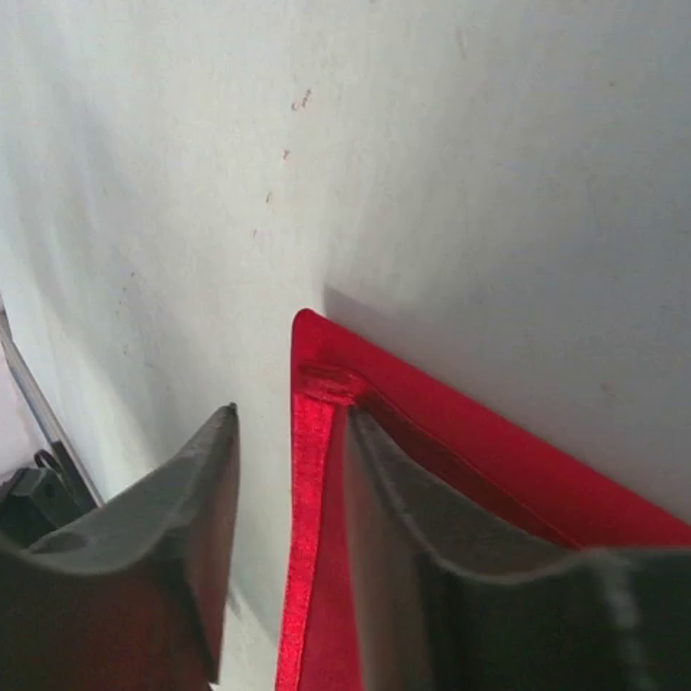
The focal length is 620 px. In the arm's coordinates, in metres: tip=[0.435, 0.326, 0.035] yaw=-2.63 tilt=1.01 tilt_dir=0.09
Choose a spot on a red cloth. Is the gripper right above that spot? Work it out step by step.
Red cloth: at (501, 467)
Where the gripper would land: (313, 406)
Offset right in the picture ≈ 0.047 m
Offset up in the picture ≈ 0.010 m, after correcting for the viewing angle (in raw pixels, the point is below the landing spot)
Picture right, in the arm's axes = (cos(yaw), sin(yaw)) = (cos(-2.63), sin(-2.63)) = (-0.872, -0.490)
Picture up, in the arm's axes = (-sin(yaw), cos(yaw)) = (0.490, -0.872)
Move = offset right * picture right + offset up * picture up = 0.047 * (-0.872, -0.490) + 0.010 * (0.490, -0.872) = (-0.036, -0.032) m
New position = tip + move = (0.435, 0.326) + (-0.036, -0.032) = (0.399, 0.294) m
Length of the move = sqrt((-0.036)^2 + (-0.032)^2) = 0.048 m
Lined up (within 0.02 m)? 0.048 >= 0.02, so no
